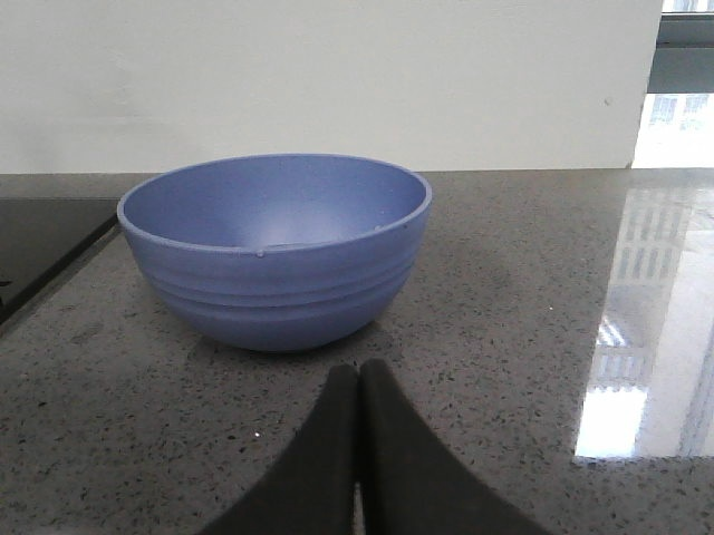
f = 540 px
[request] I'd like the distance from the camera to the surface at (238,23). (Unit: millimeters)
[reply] It's 518 mm away.
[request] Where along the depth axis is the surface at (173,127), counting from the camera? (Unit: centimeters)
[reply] 55.4 cm.
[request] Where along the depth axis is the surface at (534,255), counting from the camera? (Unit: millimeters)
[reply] Maybe 379 mm.
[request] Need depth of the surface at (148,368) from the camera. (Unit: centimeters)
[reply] 26.2 cm or so.
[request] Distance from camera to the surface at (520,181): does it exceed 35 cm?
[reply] yes
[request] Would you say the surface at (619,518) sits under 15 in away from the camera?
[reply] yes
